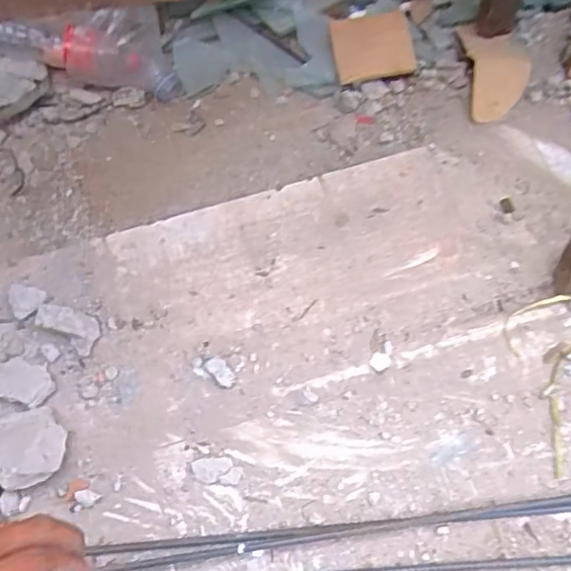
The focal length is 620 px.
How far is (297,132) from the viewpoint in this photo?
1.216 m

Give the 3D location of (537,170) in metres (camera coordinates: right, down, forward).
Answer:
(0.462, -0.210, 1.130)

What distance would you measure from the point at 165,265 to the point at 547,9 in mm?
965

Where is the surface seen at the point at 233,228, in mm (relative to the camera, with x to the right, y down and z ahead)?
(-91, -99, 1114)

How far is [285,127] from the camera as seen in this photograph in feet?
4.013

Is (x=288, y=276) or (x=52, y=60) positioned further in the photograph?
(x=52, y=60)

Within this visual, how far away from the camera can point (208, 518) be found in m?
0.887

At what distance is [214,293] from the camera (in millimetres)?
1057

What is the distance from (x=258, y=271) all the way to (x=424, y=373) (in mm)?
328

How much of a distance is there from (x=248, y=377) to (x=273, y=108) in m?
0.560

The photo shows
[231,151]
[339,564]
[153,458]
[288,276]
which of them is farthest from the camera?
[231,151]

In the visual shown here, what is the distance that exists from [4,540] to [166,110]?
1.024 m

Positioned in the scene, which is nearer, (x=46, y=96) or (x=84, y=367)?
(x=84, y=367)

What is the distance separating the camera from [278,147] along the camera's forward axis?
120.0 cm

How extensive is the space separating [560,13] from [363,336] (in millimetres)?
845

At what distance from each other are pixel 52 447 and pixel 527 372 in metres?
0.730

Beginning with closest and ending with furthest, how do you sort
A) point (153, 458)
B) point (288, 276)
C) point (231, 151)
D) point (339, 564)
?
point (339, 564)
point (153, 458)
point (288, 276)
point (231, 151)

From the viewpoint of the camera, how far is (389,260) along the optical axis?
106.5 centimetres

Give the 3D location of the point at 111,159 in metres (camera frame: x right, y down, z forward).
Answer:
(-0.329, -0.237, 1.211)

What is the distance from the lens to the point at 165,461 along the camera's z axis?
93.0 centimetres

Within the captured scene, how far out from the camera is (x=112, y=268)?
109.5cm

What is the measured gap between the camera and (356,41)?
3.939 feet

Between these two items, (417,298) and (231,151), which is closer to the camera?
(417,298)
